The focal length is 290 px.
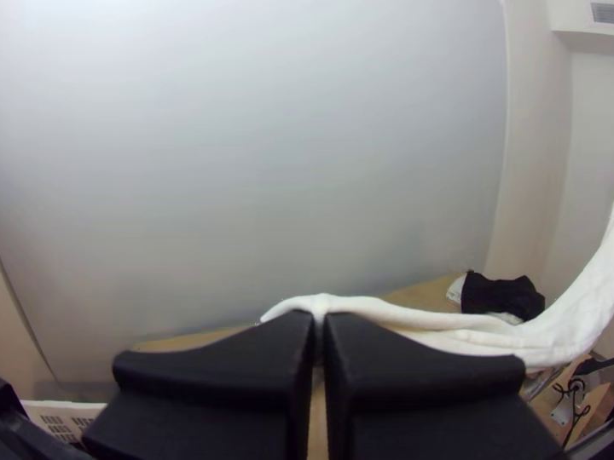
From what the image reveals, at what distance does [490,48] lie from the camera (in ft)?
2.757

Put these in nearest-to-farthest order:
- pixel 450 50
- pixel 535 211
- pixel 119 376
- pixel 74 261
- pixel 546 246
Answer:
pixel 119 376, pixel 74 261, pixel 450 50, pixel 535 211, pixel 546 246

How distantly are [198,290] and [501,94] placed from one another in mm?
1341

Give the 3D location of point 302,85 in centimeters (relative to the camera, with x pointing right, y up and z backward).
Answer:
(-1.4, 36.8, -68.7)

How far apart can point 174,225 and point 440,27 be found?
103.4 centimetres

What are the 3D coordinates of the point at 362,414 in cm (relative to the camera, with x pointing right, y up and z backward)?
(0.8, -2.9, -3.9)

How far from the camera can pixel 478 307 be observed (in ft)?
2.539

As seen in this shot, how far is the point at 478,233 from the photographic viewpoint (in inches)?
45.01

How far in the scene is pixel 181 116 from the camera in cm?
60.9

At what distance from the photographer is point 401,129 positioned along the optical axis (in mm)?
827

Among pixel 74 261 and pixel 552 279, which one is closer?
pixel 74 261

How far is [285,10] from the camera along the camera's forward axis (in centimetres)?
59.6

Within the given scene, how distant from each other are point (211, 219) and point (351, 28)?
2.111ft

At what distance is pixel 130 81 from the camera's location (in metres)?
0.532

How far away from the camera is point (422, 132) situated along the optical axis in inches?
33.77

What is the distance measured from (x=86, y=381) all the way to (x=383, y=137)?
4.155 feet

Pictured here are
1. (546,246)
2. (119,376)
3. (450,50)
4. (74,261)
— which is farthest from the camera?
(546,246)

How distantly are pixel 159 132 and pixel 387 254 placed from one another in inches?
30.81

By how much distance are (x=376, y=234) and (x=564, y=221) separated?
164.6 centimetres

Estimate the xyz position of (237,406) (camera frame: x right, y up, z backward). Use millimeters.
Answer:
(-11, -28, -39)

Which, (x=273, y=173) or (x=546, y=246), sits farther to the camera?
(x=546, y=246)

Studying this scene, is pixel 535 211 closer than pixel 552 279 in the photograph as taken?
Yes

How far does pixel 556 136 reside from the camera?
3.960 feet
